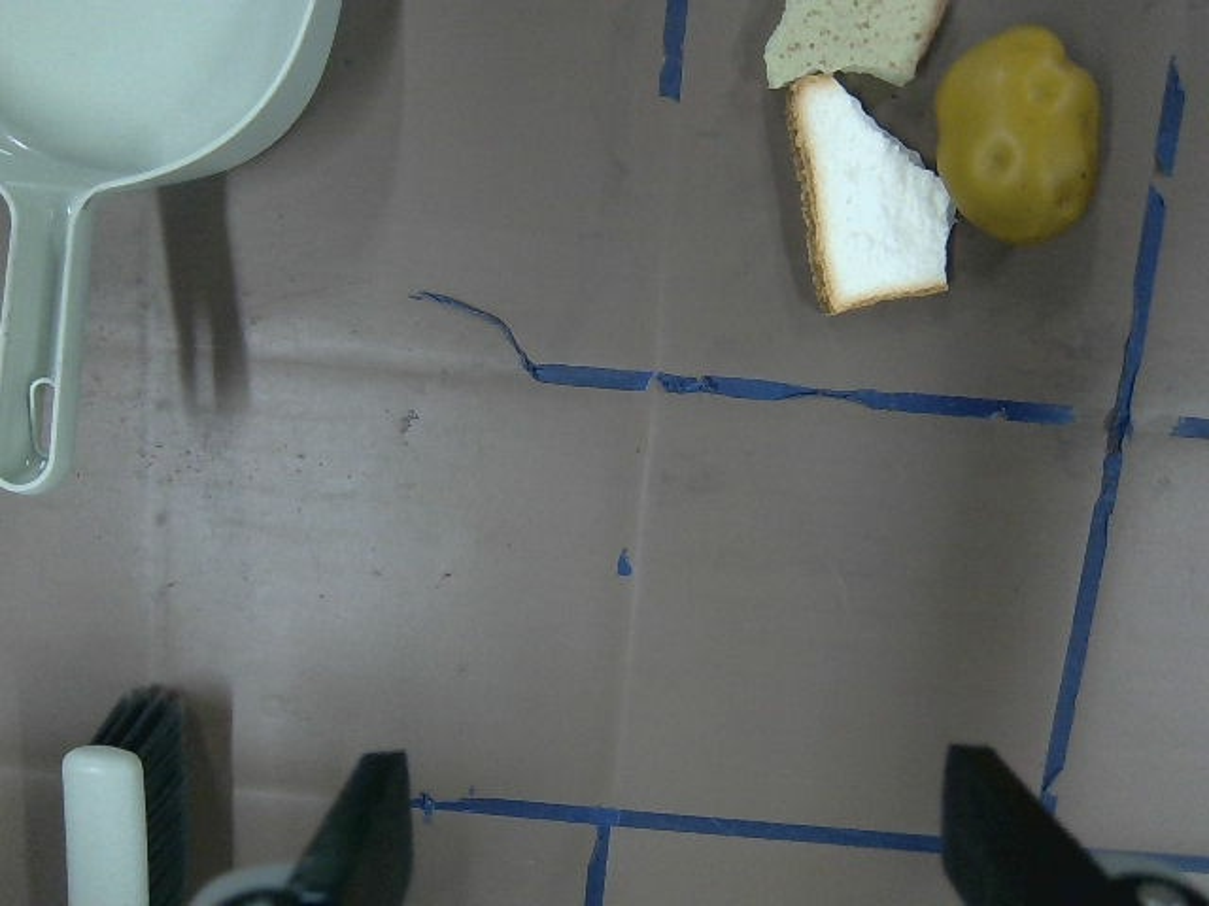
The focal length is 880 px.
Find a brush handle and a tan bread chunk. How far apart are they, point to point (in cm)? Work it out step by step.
Brush handle: at (102, 778), depth: about 41.9 cm
Tan bread chunk: at (879, 38), depth: about 40.0 cm
Difference across the image: about 50.3 cm
Depth difference = 41.9 - 40.0 = 1.9 cm
Distance = sqrt(difference across the image^2 + depth difference^2) = sqrt(50.3^2 + 1.9^2) = 50.3 cm
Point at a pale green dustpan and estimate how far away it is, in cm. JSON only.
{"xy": [123, 93], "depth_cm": 42.1}
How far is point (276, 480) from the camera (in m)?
0.453
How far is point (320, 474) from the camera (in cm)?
45.2
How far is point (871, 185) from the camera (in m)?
0.407
